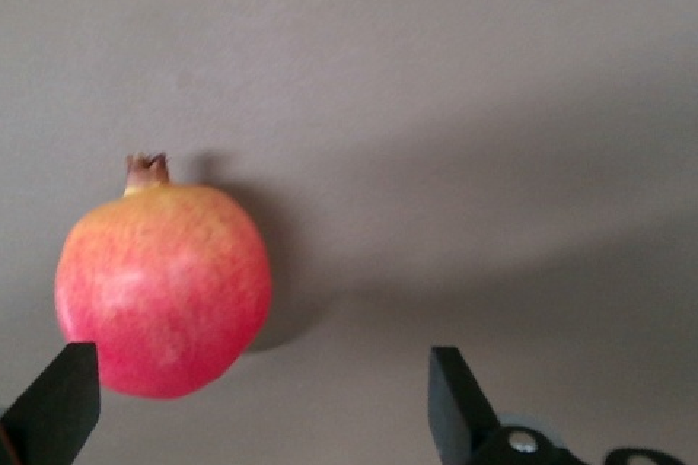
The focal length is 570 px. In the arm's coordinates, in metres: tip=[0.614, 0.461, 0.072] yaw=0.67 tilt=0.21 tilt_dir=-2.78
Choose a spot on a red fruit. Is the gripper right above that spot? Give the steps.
Red fruit: pixel (163, 283)
Where the gripper would land: (314, 284)
Error right in the image ~ -0.036 m
Error up in the image ~ 0.019 m
Image right, in the arm's axes = (cos(yaw), sin(yaw)) = (cos(0.67), sin(0.67)) = (0.784, 0.621)
Image up, in the arm's axes = (-sin(yaw), cos(yaw)) = (-0.621, 0.784)
Move = error right * image right + error up * image up = -0.036 * (0.784, 0.621) + 0.019 * (-0.621, 0.784) = (-0.040, -0.007) m
New position = tip + move = (0.614, 0.461) + (-0.040, -0.007) = (0.574, 0.454) m
Distance to move = sqrt((-0.040)**2 + (-0.007)**2) = 0.041 m
Lined up (within 0.02 m)? 0.041 >= 0.02, so no
